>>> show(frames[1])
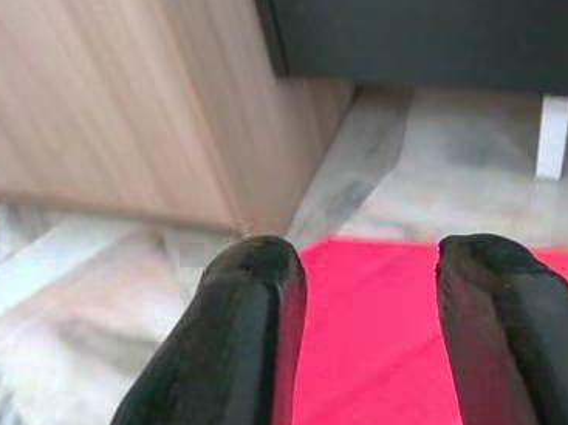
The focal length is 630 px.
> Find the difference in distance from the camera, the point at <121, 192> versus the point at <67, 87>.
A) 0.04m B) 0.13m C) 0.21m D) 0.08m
B
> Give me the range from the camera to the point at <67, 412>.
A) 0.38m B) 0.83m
B
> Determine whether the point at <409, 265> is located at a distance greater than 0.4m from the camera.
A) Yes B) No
B
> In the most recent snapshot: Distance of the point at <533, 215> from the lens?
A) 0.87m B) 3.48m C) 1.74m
A
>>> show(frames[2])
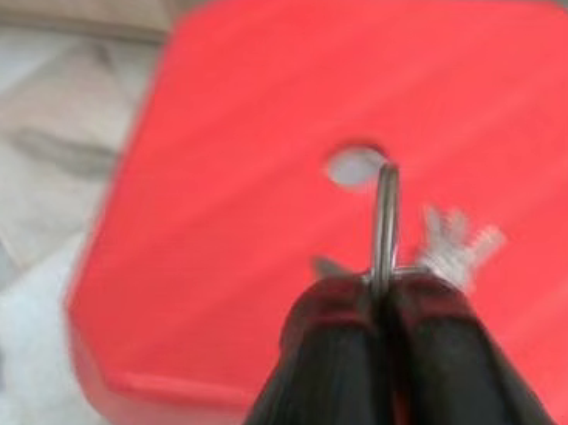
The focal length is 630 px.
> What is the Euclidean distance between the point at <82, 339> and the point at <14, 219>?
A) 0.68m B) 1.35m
A
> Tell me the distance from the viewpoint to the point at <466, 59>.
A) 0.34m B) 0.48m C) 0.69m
A
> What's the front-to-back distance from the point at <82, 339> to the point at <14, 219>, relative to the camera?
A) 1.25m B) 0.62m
B
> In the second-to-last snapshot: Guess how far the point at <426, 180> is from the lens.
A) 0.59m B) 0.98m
B
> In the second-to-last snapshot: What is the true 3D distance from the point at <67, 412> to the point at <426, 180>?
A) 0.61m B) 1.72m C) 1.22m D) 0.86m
A
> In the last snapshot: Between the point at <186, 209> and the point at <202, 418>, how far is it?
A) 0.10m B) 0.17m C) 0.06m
A
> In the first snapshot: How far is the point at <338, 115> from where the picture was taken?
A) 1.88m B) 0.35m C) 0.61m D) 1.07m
D
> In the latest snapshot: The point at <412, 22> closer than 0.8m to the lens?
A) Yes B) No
A
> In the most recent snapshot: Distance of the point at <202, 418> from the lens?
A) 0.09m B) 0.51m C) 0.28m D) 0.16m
C
